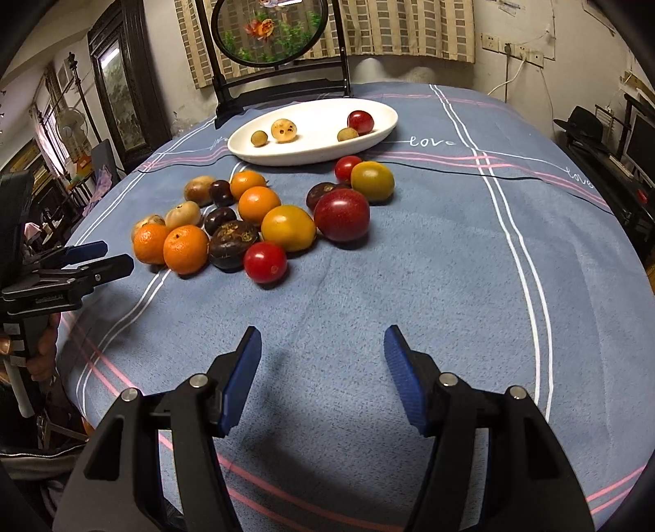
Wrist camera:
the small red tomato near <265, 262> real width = 0.029 m
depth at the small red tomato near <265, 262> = 0.162 m
